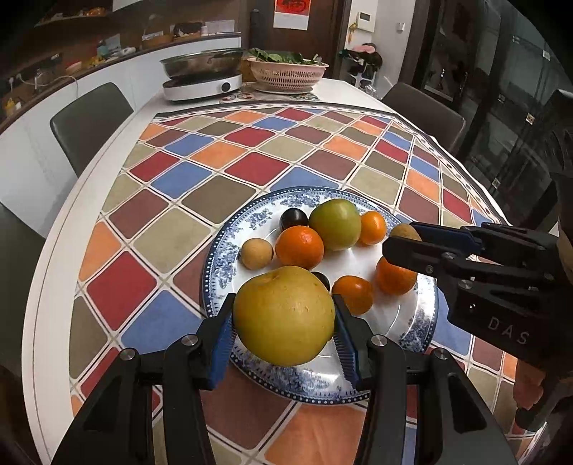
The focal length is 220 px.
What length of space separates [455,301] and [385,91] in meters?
2.105

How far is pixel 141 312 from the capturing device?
157 millimetres

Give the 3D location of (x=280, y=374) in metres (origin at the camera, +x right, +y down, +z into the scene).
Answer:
(-0.002, 0.090, 0.132)

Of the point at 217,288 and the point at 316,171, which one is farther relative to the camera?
the point at 316,171

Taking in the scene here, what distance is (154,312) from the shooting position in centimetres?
15.9

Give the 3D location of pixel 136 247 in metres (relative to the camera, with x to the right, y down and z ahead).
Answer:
(-0.156, 0.004, 0.196)

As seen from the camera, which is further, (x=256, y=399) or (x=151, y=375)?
(x=256, y=399)

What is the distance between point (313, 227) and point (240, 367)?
4.94 inches

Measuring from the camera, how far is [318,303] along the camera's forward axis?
0.090m

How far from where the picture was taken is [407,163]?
0.350 m

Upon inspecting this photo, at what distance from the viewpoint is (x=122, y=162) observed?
294 millimetres

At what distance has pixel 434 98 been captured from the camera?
4.441ft

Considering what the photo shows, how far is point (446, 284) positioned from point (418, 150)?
0.464 meters

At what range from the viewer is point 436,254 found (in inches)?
3.87

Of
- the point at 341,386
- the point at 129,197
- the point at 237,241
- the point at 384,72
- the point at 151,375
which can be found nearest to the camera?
the point at 151,375

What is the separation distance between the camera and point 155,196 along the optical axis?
244 mm
